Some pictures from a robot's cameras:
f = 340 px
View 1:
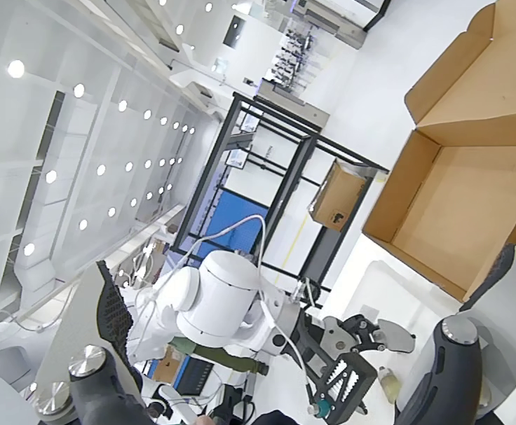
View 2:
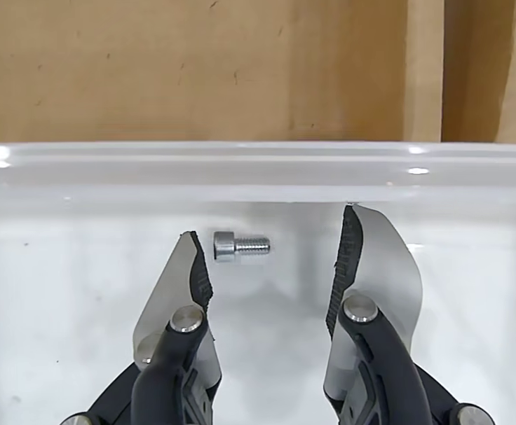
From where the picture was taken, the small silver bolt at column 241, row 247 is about 0.14 meters away.
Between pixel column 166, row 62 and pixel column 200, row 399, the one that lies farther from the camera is pixel column 166, row 62.
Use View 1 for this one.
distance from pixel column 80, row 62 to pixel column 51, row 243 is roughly 2.46 meters
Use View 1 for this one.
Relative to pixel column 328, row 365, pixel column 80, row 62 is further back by 4.19 meters.
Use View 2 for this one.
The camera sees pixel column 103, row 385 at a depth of 0.15 meters.
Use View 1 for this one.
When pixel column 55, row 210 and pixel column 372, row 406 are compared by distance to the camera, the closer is pixel column 372, row 406.
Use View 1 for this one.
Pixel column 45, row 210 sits 4.76 meters from the camera.
